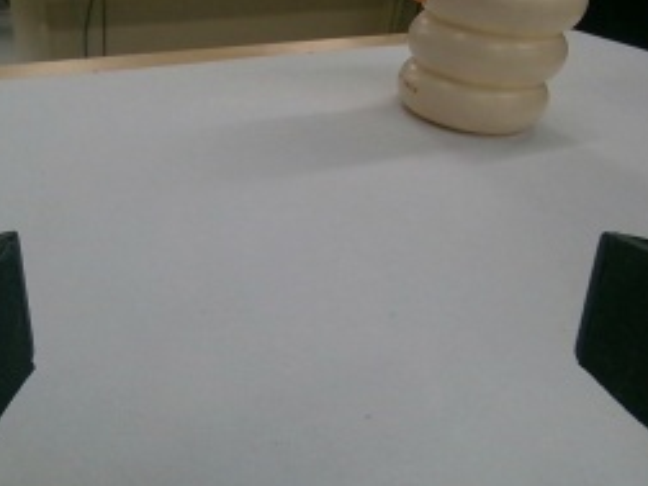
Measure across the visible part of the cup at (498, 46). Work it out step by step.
Real size ≈ 9.8 cm
Edge pixels: (410, 30), (564, 59)
Apparent size = √((564 - 410)² + (59 - 30)²) = 157 px
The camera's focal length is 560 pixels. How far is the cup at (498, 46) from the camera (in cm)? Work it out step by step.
Distance from the camera = focal length · real size / apparent size = 560 · 9.8 / 157 = 35.0 cm
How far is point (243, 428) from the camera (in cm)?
17.0
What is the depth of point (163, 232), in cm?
25.5
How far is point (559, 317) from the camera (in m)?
0.226
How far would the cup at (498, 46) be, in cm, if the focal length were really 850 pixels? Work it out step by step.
Distance from the camera = focal length · real size / apparent size = 850 · 9.8 / 157 = 53.1 cm
